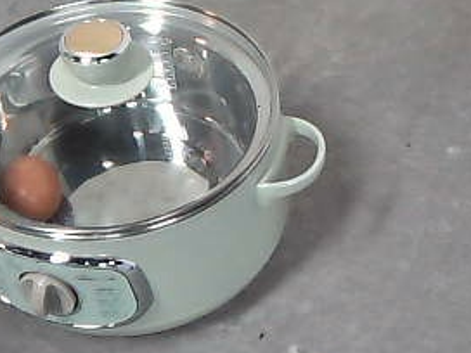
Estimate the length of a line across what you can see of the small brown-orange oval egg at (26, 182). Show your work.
Actual size ≈ 5.3 cm
Opposite edges: (3, 171), (64, 202)
Size in the image = √((64 − 3)² + (202 − 171)²) = 68 px
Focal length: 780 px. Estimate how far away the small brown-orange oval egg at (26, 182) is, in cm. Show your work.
Distance from the camera = focal length × actual size / size in the image = 780 × 5.3 / 68 = 60.8 cm
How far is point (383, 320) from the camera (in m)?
0.591
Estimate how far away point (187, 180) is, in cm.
64.3
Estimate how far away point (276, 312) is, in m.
0.595
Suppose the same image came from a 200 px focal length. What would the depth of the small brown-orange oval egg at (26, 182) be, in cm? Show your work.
Distance from the camera = focal length × actual size / size in the image = 200 × 5.3 / 68 = 15.6 cm
